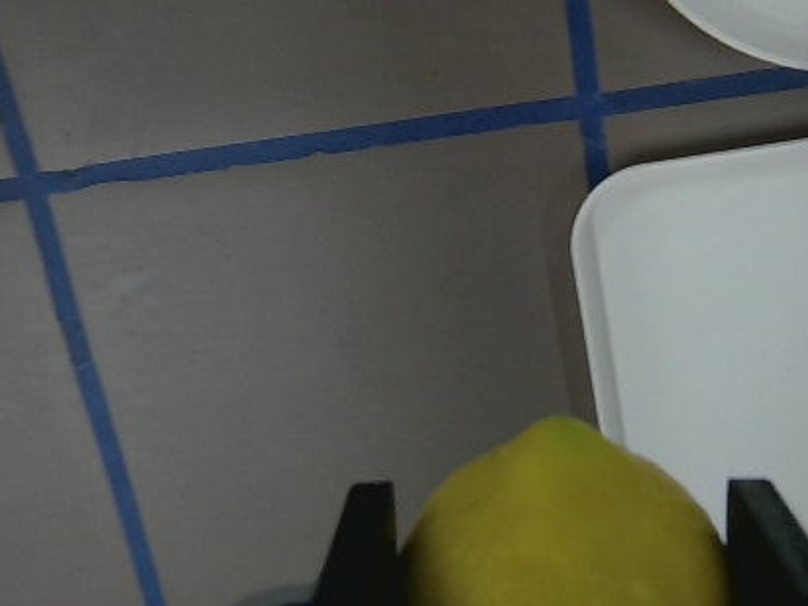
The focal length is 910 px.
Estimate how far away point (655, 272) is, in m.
0.40
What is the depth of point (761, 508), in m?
0.14
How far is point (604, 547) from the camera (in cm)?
13.5
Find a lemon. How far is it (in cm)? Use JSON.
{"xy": [559, 553], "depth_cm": 13.3}
